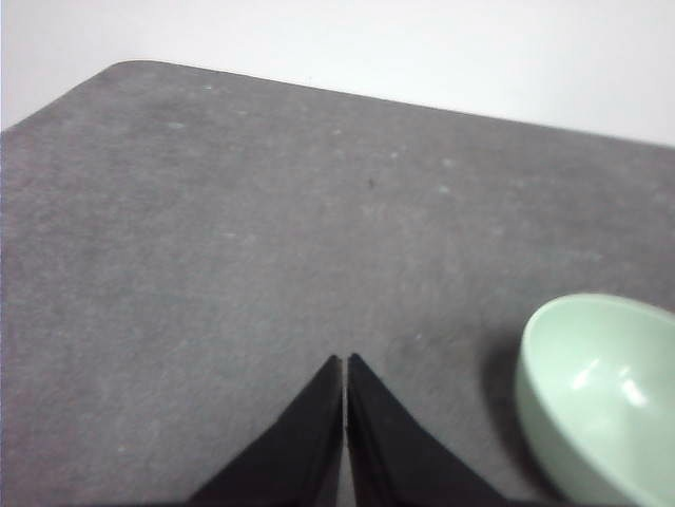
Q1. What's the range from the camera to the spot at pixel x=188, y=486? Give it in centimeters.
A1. 20.9 centimeters

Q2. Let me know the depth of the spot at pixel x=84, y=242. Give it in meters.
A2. 0.332 meters

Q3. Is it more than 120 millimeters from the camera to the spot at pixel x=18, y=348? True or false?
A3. true

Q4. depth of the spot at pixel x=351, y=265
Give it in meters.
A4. 0.360 meters

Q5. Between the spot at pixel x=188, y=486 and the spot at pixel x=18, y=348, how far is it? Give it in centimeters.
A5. 12.4 centimeters

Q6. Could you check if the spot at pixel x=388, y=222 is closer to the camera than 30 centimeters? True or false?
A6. false

